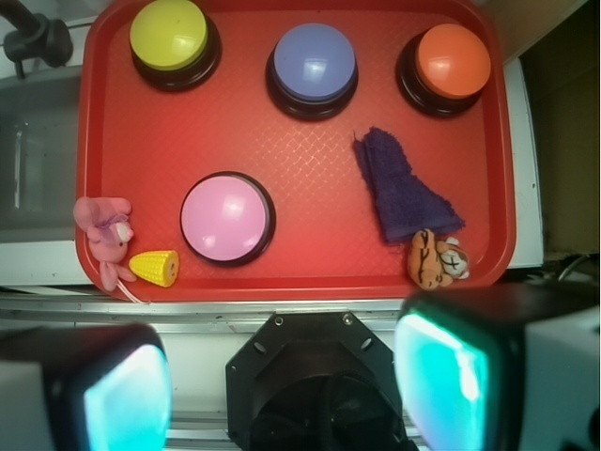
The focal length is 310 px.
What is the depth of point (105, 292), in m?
0.292
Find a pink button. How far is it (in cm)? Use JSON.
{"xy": [226, 216], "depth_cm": 26.2}
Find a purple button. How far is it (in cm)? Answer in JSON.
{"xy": [312, 64], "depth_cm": 26.6}
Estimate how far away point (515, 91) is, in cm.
31.4
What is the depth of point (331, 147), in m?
0.300
